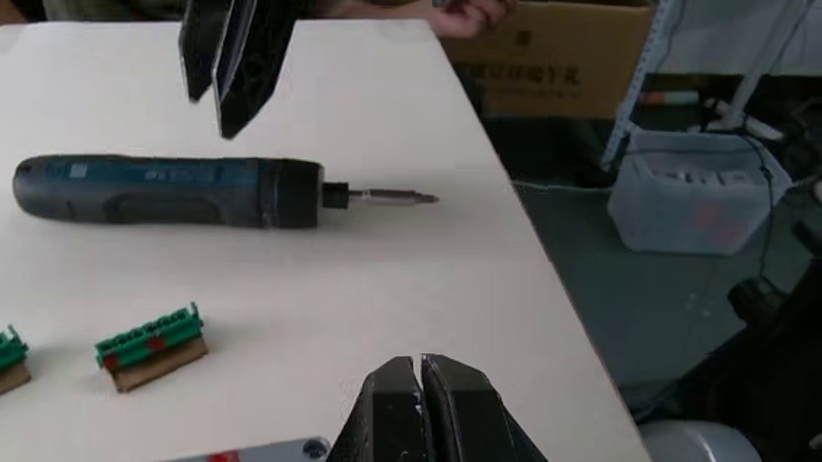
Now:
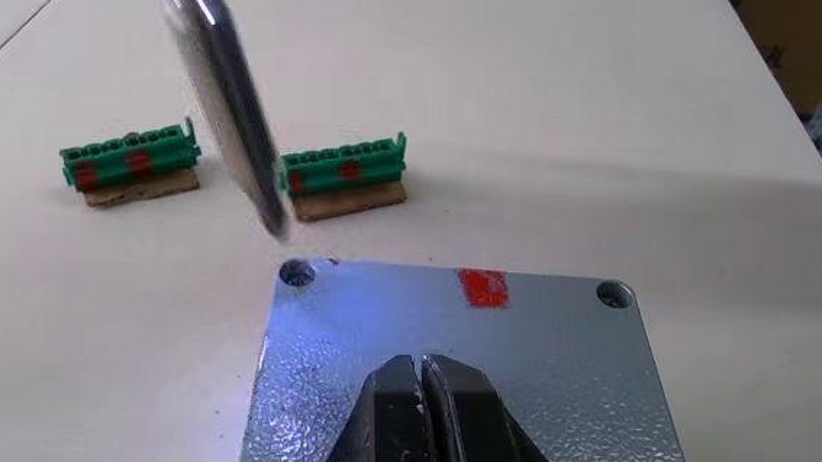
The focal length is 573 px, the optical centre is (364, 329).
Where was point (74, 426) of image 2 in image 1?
out of view
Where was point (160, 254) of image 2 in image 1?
[4, 450]
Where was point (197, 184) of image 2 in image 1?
[29, 376]
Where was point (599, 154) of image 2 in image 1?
[363, 272]
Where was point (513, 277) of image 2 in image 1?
[245, 451]
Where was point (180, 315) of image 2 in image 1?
out of view
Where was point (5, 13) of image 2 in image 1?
out of view
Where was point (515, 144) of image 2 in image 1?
[295, 278]
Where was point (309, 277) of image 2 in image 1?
out of view
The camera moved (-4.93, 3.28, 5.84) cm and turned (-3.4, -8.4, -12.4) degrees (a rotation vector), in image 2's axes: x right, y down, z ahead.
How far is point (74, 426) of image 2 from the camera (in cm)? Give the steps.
Same point in image 1: out of view, so can't triangulate
Depth ≈ 15.8 cm
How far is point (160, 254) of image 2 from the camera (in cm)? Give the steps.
Same point in image 1: (4, 450)
Lens distortion: small
With the camera's turn undone = (4, 450) rotated by (3.4, 8.4, 12.4) degrees = (101, 343)
Shift in y = 343 - 254 = 89 px
Pixels from centre = 343 - 329 = 14 px
Depth = (focal length * move down - pixels from centre * move ahead) / shift = (573 * 3.28 - 14 * 5.84) / 89 = (1879.44 - 81.76) / 89 = 1797.68 / 89 = 20.2 cm
